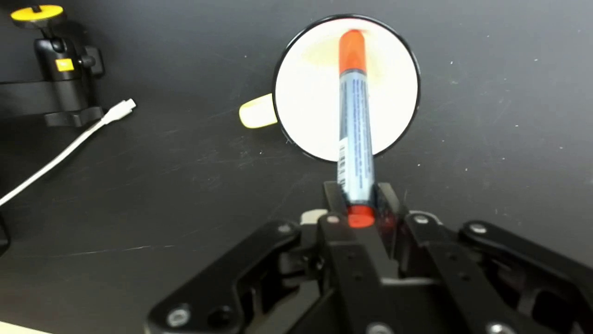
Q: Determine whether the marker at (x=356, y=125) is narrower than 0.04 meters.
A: yes
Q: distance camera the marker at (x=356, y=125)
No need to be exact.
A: approx. 18 centimeters
